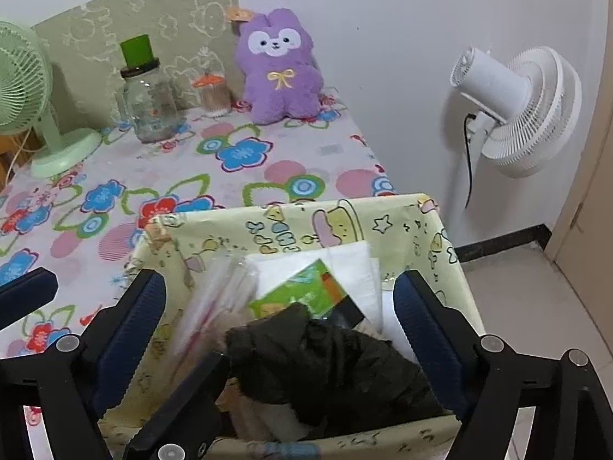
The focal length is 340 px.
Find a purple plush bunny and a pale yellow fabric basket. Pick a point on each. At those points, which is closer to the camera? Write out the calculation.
Purple plush bunny: at (274, 51), depth ≈ 53.3 cm
Pale yellow fabric basket: at (404, 230), depth ≈ 22.1 cm
Comparison: 22.1 < 53.3
Closer to the camera: pale yellow fabric basket
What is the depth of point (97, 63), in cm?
60.7
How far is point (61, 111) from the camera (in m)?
0.66
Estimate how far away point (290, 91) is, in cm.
53.4
